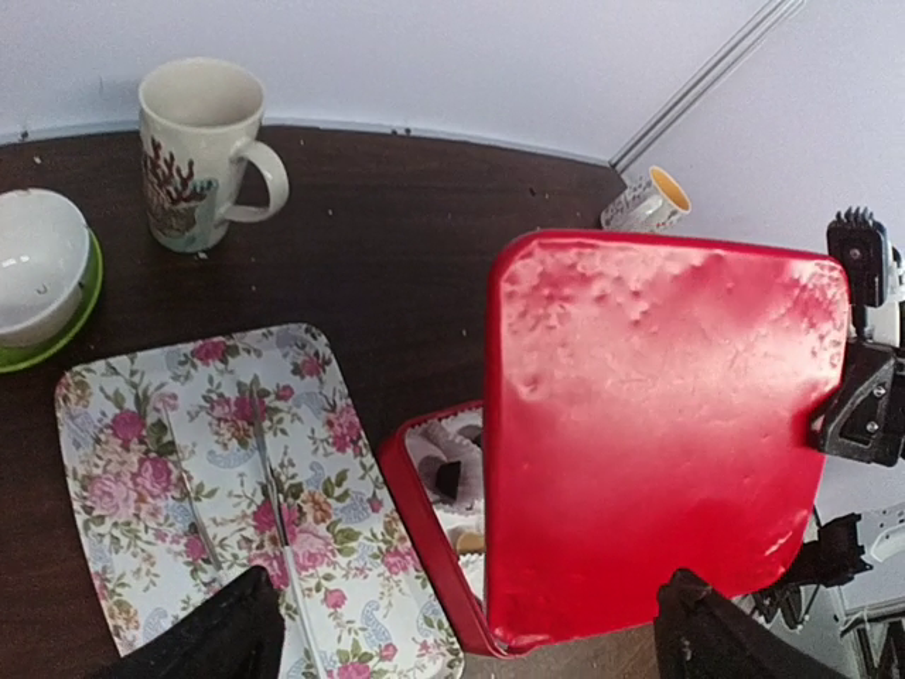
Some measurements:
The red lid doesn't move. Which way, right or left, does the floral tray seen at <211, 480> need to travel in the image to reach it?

Right.

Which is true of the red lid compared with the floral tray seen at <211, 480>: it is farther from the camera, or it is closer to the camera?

Closer.

